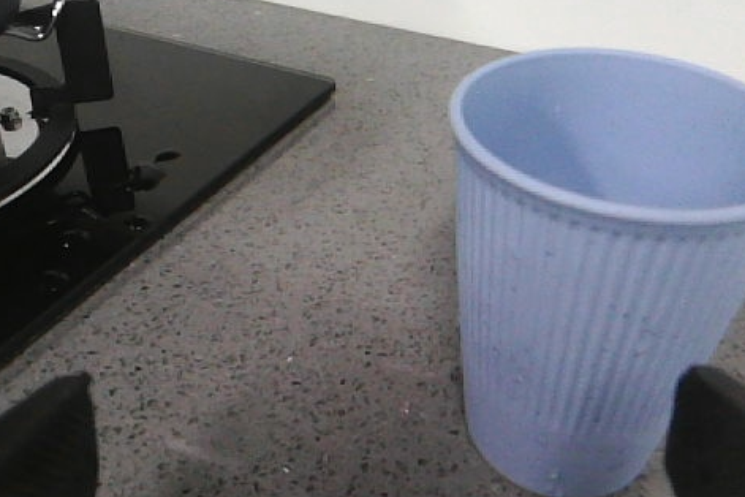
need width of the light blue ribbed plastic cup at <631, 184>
70 millimetres
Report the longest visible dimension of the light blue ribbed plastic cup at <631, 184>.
117 millimetres
